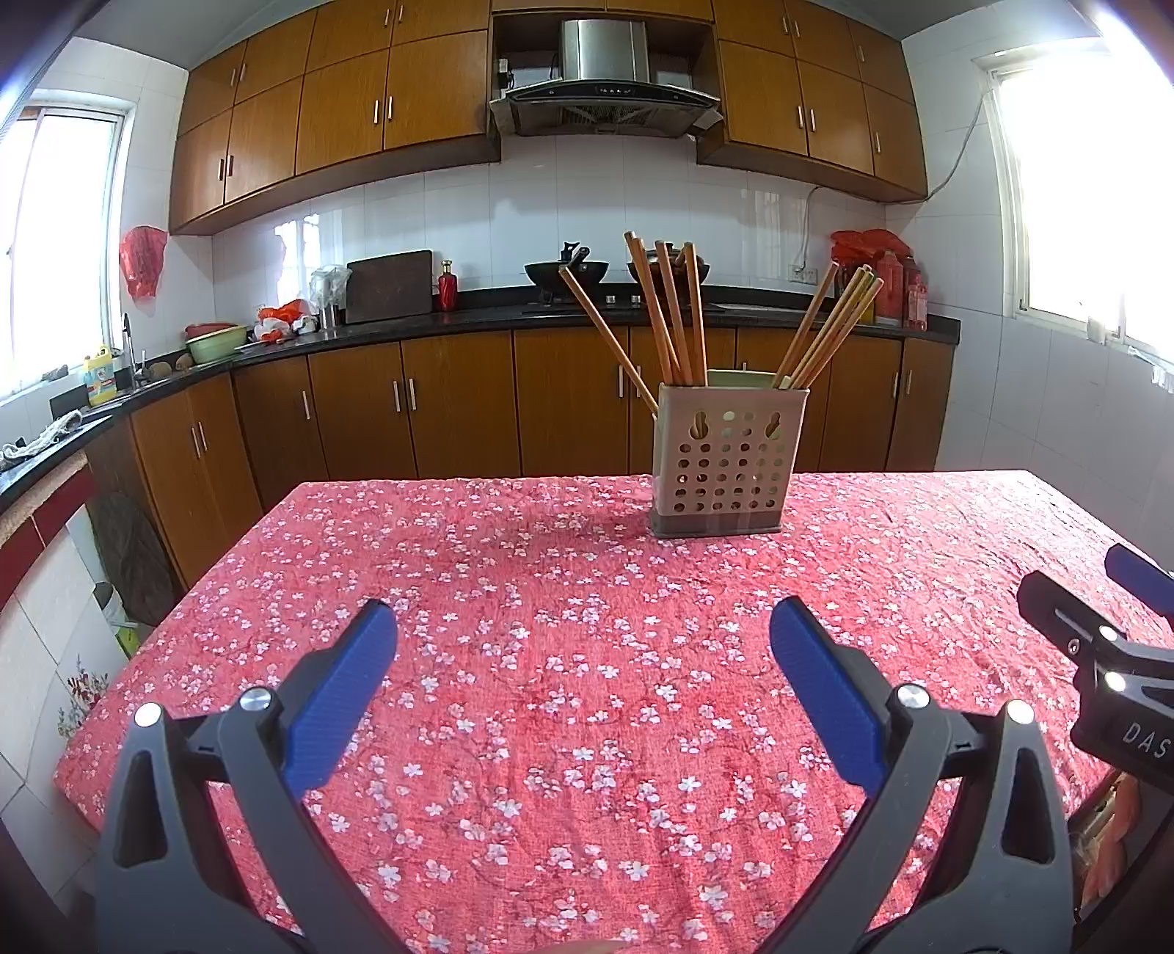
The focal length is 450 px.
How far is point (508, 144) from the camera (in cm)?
155.8
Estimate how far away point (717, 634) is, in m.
0.287
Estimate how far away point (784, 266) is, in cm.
184.3
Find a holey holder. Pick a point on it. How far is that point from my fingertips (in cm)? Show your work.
Where the fingertips would meet: pixel (584, 597), depth ≈ 13.1 cm
Holey holder: pixel (727, 439), depth ≈ 36.6 cm
Ahead = object depth - fingertip depth = 36.6 - 13.1 = 23.5 cm
Right of the fingertips ≈ 12.0 cm
Down from the fingertips ≈ -6.9 cm
Total distance = √(ahead² + right² + down²) = √(23.5² + 12.0² + (-6.9)²) = 27.3 cm
